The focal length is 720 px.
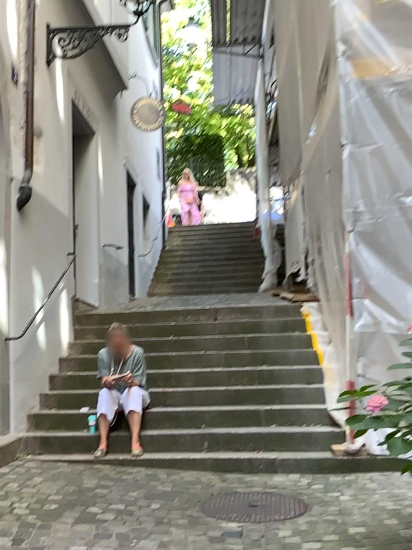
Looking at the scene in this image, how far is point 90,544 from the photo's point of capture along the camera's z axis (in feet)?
12.0

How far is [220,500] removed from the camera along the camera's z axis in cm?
449

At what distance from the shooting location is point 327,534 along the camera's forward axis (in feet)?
12.4

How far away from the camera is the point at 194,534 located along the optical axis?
152 inches

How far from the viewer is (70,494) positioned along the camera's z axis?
452 centimetres
